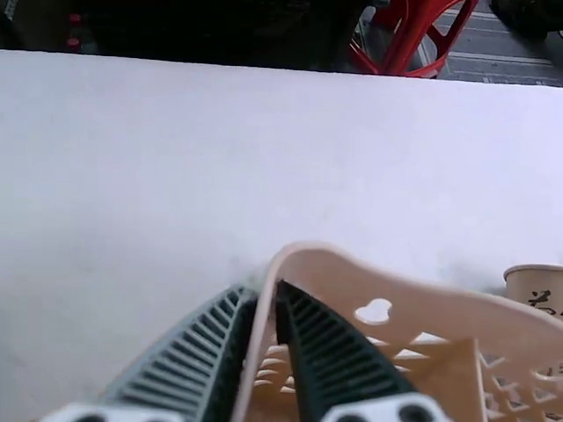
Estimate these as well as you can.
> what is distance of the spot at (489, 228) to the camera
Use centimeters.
32.4 centimeters
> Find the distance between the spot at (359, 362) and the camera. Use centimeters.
9.3 centimeters
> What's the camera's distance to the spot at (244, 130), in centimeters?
31.5 centimeters
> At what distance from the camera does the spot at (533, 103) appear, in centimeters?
37.0 centimeters
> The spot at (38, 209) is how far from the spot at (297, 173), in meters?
0.185 meters
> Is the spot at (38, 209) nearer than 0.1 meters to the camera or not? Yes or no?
no
